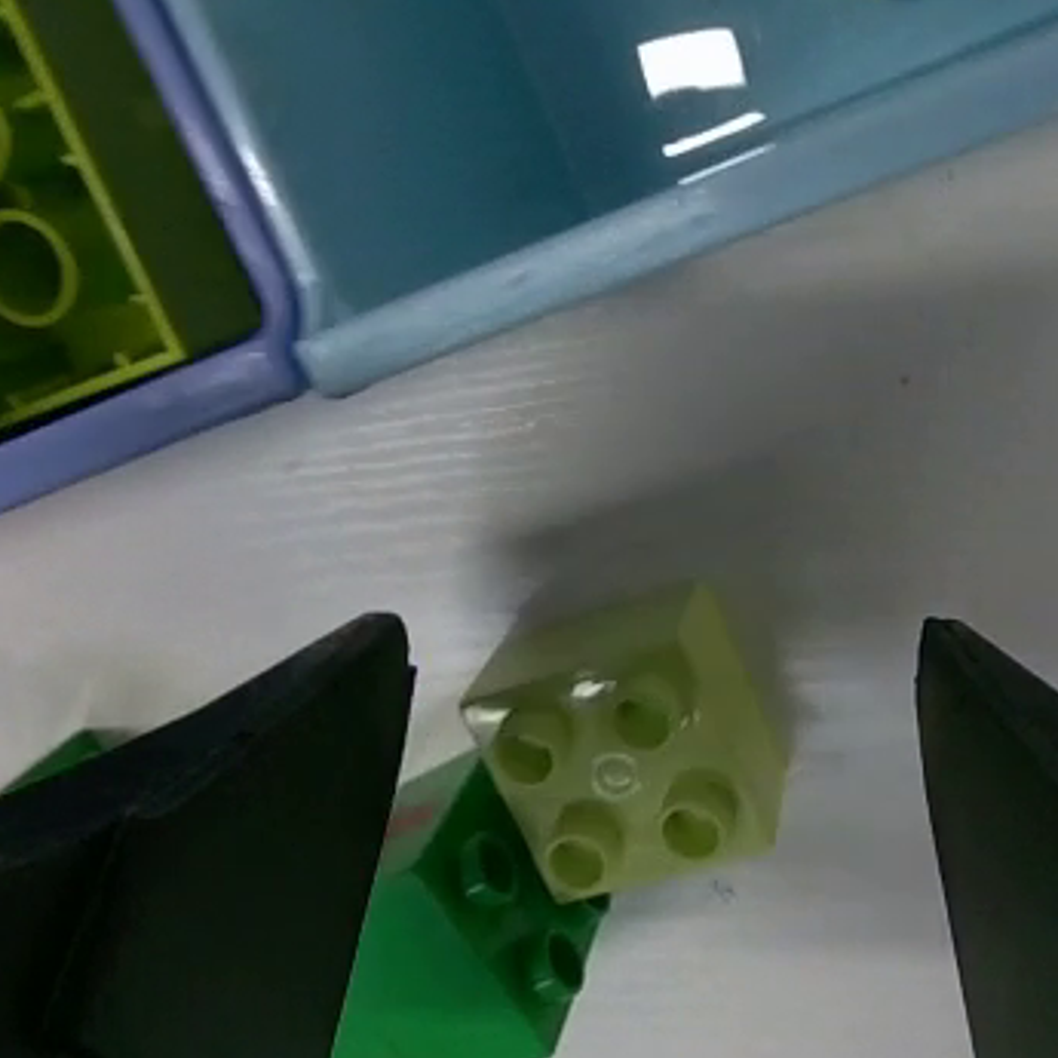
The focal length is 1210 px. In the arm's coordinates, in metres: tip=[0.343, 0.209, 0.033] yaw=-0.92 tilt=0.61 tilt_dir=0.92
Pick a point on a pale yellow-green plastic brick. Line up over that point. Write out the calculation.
Pale yellow-green plastic brick: pixel (621, 746)
Where the gripper would land: (657, 645)
Gap right in the image ≈ -0.004 m
Gap up in the image ≈ -0.012 m
Image right, in the arm's axes = (cos(yaw), sin(yaw)) = (cos(-0.92), sin(-0.92)) = (0.606, -0.796)
Image up, in the arm's axes = (-sin(yaw), cos(yaw)) = (0.796, 0.606)
Move = gap right × image right + gap up × image up = -0.004 × (0.606, -0.796) + (-0.012) × (0.796, 0.606) = (-0.012, -0.004) m
New position = tip + move = (0.343, 0.209) + (-0.012, -0.004) = (0.331, 0.205) m
Length of the move = √((-0.012)² + (-0.004)²) = 0.013 m
Lined up to begin with (within 0.02 m)? 0.013 < 0.02, so yes
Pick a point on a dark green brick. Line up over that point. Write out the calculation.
Dark green brick: pixel (440, 1001)
Where the gripper would land: (657, 645)
Gap right in the image ≈ -0.025 m
Gap up in the image ≈ -0.044 m
Image right, in the arm's axes = (cos(yaw), sin(yaw)) = (cos(-0.92), sin(-0.92)) = (0.606, -0.796)
Image up, in the arm's axes = (-sin(yaw), cos(yaw)) = (0.796, 0.606)
Move = gap right × image right + gap up × image up = -0.025 × (0.606, -0.796) + (-0.044) × (0.796, 0.606) = (-0.050, -0.007) m
New position = tip + move = (0.343, 0.209) + (-0.050, -0.007) = (0.293, 0.202) m
Length of the move = √((-0.050)² + (-0.007)²) = 0.050 m
Lined up to begin with (within 0.02 m)? 0.050 ≥ 0.02, so no
